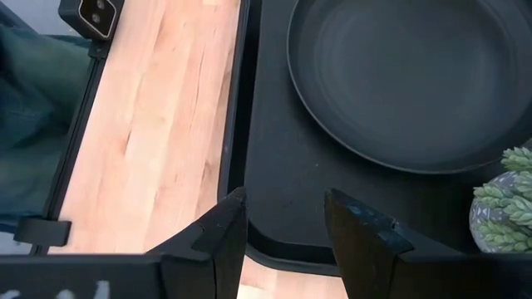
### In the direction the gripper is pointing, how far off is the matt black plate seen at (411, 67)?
About 195 mm.

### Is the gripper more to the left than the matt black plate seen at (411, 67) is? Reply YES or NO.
YES.

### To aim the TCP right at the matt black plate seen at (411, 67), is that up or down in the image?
Up.

